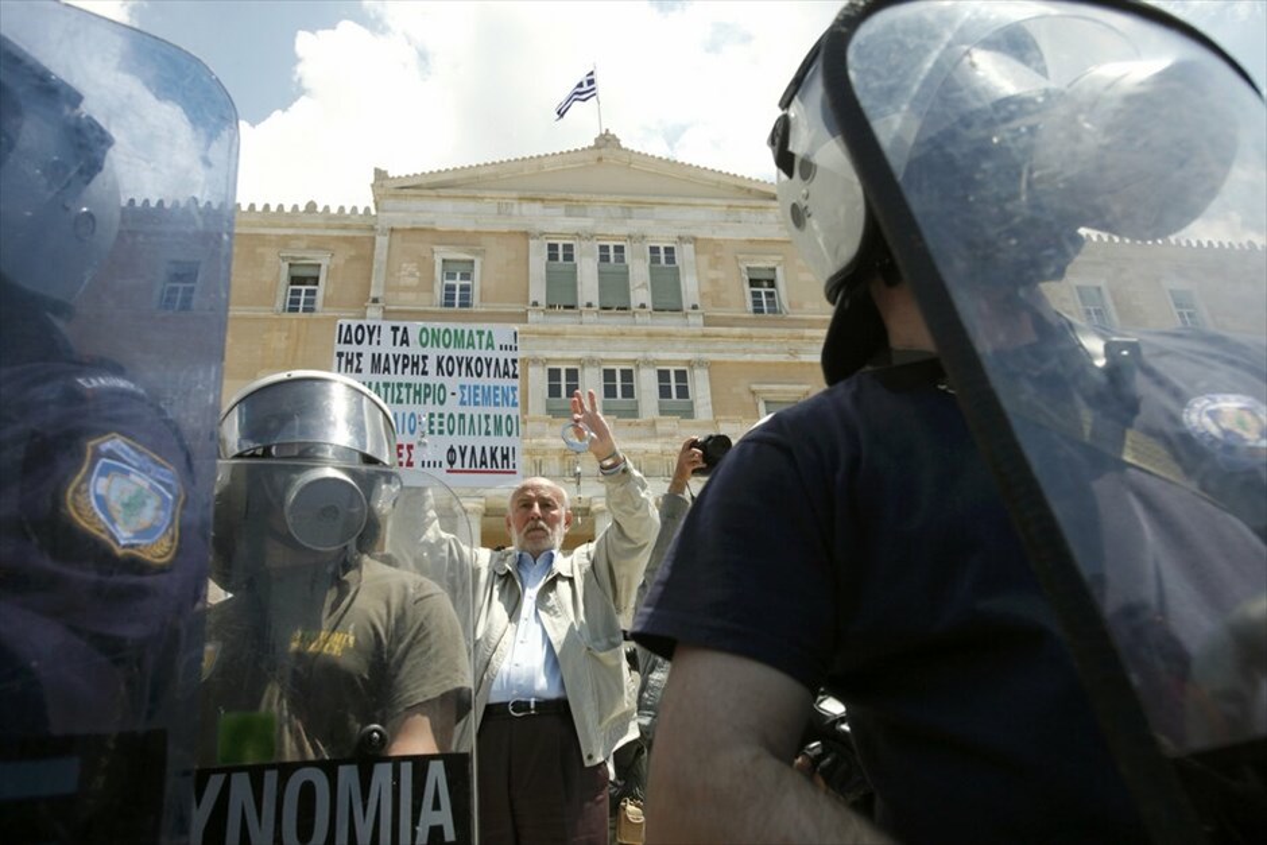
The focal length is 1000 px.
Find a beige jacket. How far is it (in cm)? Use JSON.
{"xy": [573, 612], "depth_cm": 320.9}
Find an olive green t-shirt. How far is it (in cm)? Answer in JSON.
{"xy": [329, 658], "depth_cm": 168.9}
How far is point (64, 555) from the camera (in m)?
1.260
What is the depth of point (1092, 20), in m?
1.296
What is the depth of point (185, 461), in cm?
138.5
